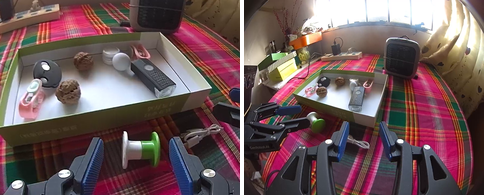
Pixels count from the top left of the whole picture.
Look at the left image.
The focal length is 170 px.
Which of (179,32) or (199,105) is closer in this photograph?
(199,105)

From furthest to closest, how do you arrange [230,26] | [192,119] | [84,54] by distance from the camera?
1. [230,26]
2. [84,54]
3. [192,119]

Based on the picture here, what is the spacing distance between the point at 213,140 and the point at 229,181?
0.116 meters

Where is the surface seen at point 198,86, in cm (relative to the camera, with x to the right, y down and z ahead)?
(10.3, -1.5, 20.2)

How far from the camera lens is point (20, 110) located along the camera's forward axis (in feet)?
0.520

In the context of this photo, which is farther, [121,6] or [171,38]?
[121,6]

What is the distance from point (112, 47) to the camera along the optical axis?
0.823 ft

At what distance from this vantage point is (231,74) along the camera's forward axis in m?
0.271

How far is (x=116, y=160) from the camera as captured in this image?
0.151 m

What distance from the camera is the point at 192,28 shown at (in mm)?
416

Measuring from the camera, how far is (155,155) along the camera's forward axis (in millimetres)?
133

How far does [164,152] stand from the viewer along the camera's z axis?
0.160 metres

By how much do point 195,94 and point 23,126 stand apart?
7.03 inches

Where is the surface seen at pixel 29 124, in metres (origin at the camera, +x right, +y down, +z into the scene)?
(-0.080, 0.023, 0.130)

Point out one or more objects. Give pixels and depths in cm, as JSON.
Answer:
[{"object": "black bike light", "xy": [153, 80], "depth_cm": 19.9}, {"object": "pink clip", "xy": [30, 101], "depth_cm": 16.2}, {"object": "charger", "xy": [6, 8], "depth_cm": 31.5}, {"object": "white-and-green spool", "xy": [140, 149], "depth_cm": 13.3}, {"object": "shallow green-and-white box", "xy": [109, 116], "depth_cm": 15.5}, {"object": "black round gadget", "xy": [47, 73], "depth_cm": 20.1}]

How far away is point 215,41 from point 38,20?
468 millimetres

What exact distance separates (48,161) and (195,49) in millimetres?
331

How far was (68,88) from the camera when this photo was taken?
0.572 ft
